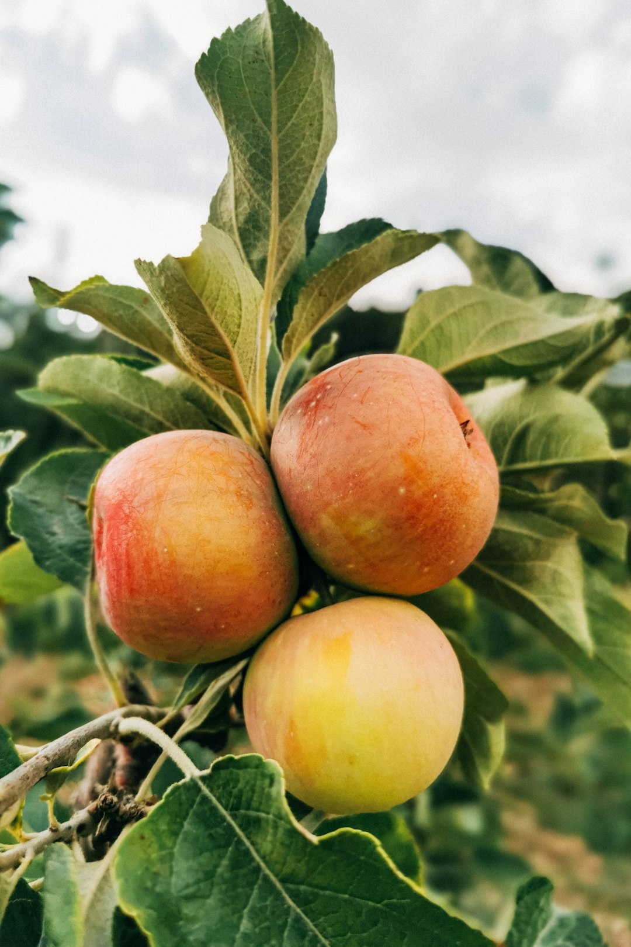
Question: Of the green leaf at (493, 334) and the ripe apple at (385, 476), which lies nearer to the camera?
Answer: I'd say the ripe apple.

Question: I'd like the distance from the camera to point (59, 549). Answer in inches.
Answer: It's 15.0in away.

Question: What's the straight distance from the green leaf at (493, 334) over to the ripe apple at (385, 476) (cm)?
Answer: That's roughly 8.5cm.

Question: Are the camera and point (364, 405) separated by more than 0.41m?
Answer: Nope.

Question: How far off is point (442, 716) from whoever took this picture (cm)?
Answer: It's about 29.5cm away.

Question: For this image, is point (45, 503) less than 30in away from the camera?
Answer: Yep.

